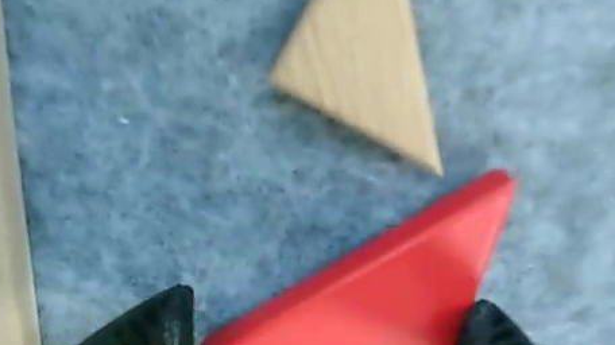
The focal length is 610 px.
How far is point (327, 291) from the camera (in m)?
0.114
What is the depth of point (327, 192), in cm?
11.8
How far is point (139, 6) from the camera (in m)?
0.107
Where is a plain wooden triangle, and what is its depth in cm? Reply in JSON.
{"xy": [364, 42], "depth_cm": 10.0}
